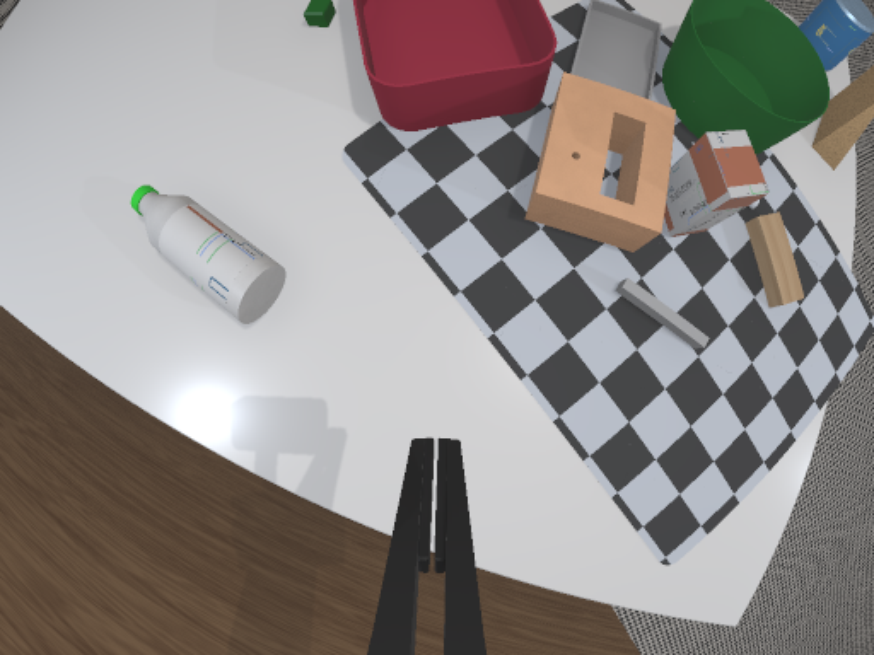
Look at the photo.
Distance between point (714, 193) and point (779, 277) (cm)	14.0
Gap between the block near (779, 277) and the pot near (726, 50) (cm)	6.8
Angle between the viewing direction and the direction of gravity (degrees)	6
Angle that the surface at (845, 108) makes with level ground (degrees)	90
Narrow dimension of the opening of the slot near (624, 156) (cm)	2.9
